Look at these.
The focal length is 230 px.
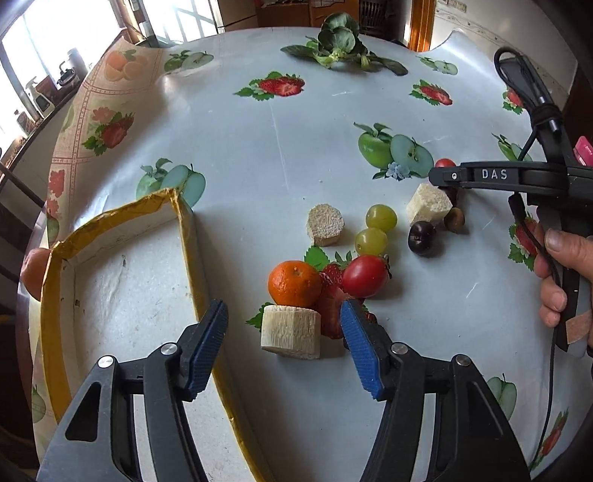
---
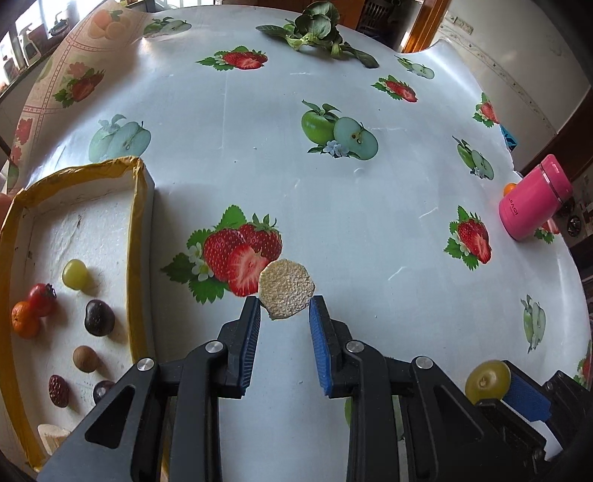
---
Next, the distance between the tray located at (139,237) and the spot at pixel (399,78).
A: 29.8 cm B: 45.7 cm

B

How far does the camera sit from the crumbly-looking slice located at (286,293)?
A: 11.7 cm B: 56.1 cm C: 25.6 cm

A

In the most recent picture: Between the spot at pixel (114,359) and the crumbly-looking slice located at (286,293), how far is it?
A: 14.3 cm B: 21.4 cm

A

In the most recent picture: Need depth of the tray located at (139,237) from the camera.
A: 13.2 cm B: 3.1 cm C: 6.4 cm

A

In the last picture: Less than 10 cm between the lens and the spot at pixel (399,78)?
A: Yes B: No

B

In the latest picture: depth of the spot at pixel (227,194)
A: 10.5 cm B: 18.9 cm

B

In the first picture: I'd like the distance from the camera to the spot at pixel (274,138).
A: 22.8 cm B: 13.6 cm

A

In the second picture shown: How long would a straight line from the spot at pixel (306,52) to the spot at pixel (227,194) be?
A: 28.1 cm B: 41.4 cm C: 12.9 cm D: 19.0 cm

A

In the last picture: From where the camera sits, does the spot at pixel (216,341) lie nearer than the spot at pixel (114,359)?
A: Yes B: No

A

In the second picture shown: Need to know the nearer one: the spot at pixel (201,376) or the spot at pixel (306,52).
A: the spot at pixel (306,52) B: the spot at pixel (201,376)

B

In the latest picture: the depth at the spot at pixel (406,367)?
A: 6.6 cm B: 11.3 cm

A

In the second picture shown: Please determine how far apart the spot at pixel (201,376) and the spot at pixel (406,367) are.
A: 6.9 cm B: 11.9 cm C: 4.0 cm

A

